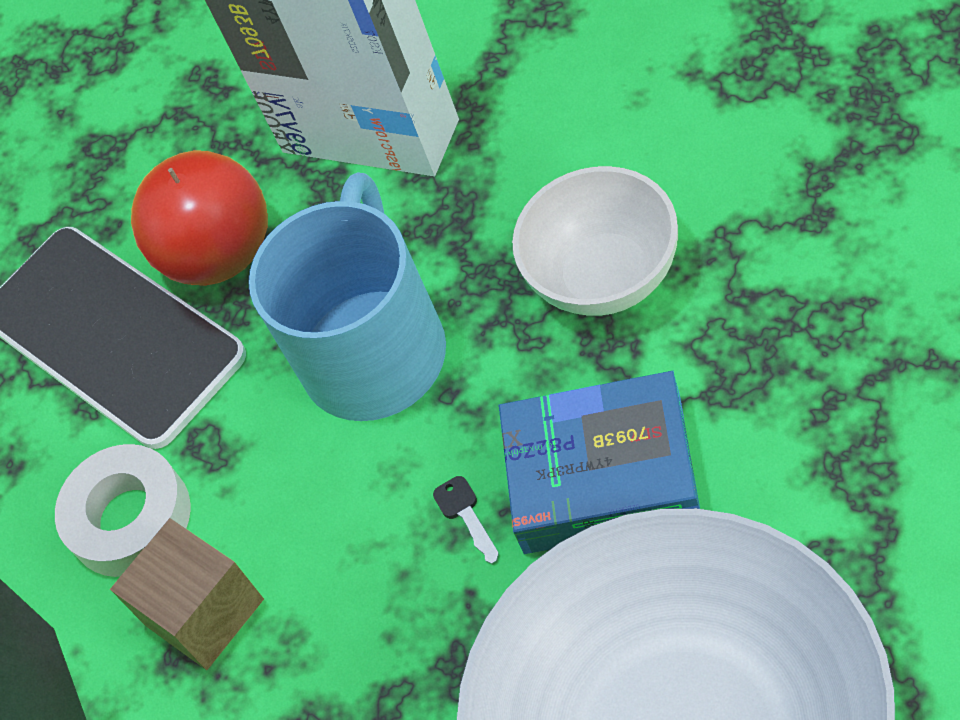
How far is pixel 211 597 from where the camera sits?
0.838 metres

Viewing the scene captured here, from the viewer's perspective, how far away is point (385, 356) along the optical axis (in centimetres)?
87.4

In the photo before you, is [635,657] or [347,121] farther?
[347,121]

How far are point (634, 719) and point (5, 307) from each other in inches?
16.74

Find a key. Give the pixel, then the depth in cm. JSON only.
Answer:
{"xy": [462, 508], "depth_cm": 87.4}

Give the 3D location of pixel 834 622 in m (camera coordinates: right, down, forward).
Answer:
(0.152, 0.113, 0.778)

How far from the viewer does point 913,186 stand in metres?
0.916

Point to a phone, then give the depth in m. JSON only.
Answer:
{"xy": [116, 337], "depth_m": 0.968}

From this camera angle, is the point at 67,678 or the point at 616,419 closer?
the point at 67,678

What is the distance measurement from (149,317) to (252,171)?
10.7 centimetres

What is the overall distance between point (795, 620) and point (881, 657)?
0.170ft

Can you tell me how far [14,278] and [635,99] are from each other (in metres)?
0.356

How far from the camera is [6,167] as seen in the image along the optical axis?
1060 millimetres

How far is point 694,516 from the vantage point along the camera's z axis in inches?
31.64

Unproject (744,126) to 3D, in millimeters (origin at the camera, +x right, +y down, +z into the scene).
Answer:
(140, -123, 958)

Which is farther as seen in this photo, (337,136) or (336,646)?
(337,136)

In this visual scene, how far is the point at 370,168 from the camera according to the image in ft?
3.279

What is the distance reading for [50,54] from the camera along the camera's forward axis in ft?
3.609

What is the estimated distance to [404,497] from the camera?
88.8 cm
